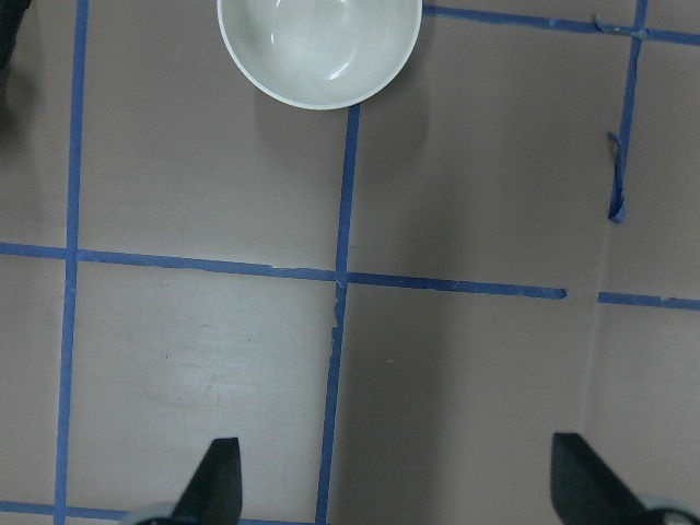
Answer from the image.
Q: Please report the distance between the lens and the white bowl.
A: The white bowl sits about 0.437 m away.
